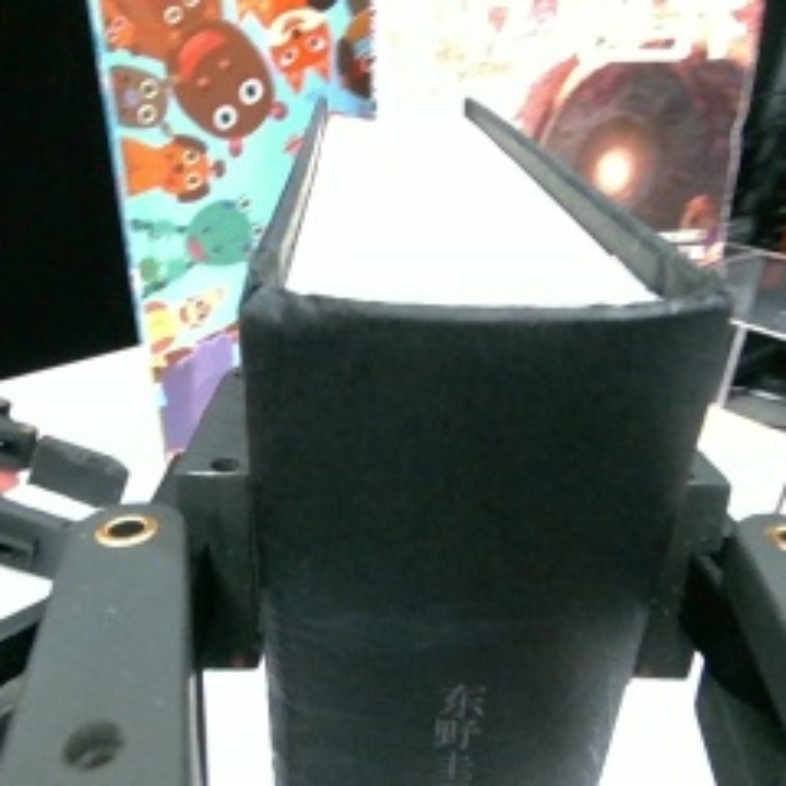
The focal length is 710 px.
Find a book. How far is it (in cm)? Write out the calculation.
Location: (476, 411)
Edge pixels: (250, 443), (692, 443)
Size in pixels = 692 - 250 = 442 px
Physical size ≈ 4.0 cm
Depth = focal length × physical size / size in pixels = 710 × 4.0 / 442 = 6.4 cm
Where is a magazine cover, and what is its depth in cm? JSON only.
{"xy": [221, 70], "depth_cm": 29.4}
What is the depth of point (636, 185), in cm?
34.2
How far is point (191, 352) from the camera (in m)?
0.338
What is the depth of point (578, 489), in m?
0.063
